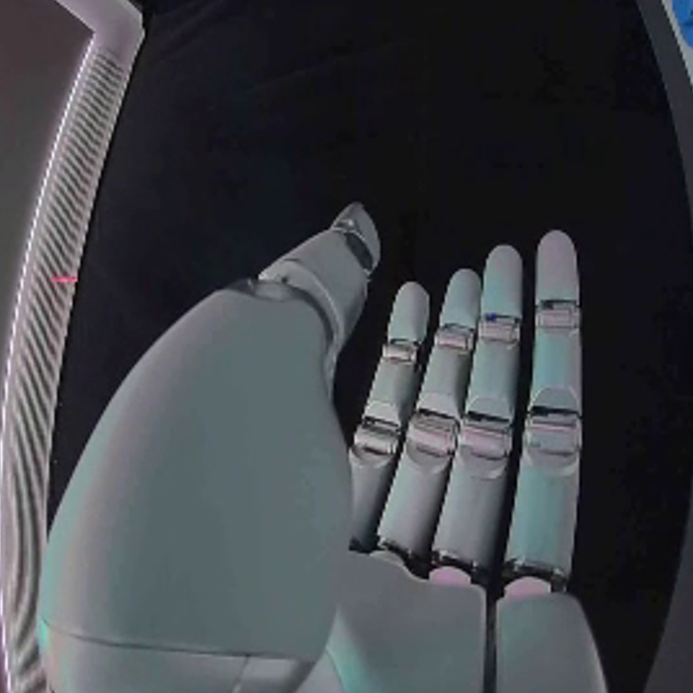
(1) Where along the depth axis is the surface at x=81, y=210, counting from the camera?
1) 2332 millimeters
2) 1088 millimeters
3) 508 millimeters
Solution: 2)
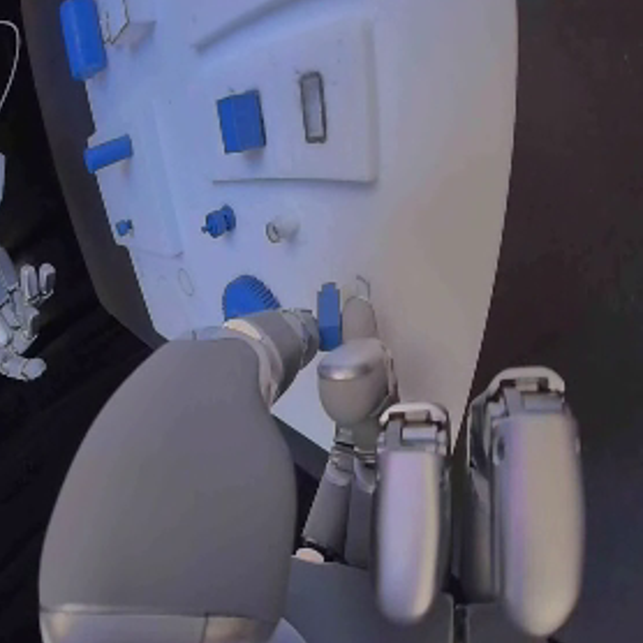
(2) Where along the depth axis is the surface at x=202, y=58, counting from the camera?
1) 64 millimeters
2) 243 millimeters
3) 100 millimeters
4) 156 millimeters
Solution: 4)
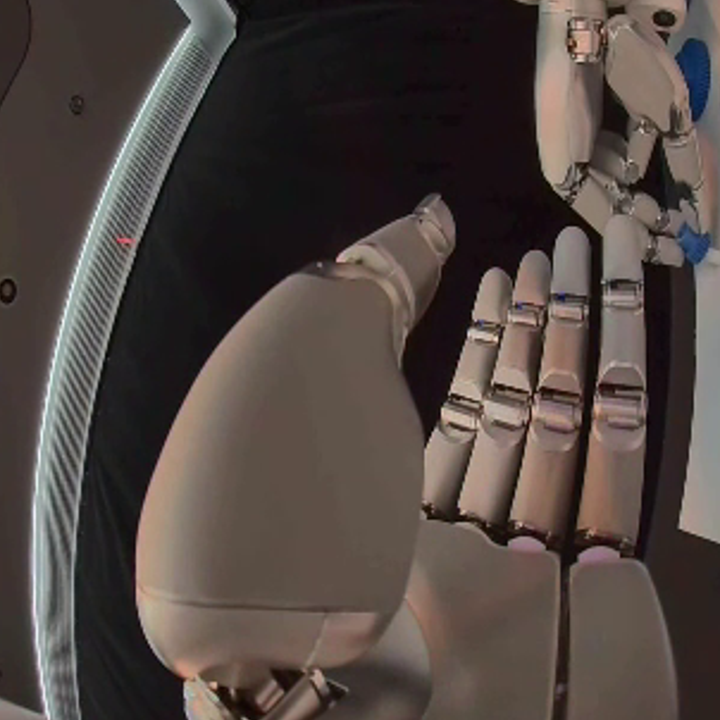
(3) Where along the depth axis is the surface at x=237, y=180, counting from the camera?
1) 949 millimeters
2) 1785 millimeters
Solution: 1)
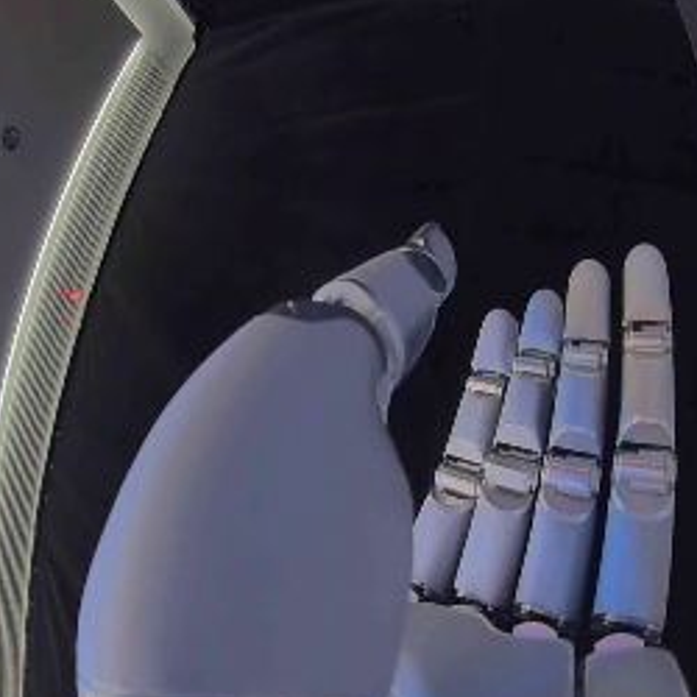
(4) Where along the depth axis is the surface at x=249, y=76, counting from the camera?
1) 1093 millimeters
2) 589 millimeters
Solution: 1)
